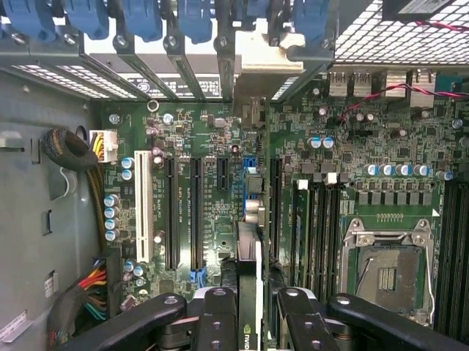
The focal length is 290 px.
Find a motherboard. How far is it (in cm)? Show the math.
Location: (354, 182)
Opposite edges: (105, 190), (442, 212)
Apparent size = sqrt((442 - 105)^2 + (212 - 190)^2) = 338 px
Physical size: about 27.4 cm
Distance from the camera = focal length * physical size / apparent size = 290 * 27.4 / 338 = 23.5 cm
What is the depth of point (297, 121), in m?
0.226
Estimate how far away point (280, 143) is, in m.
0.227
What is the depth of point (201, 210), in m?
0.230
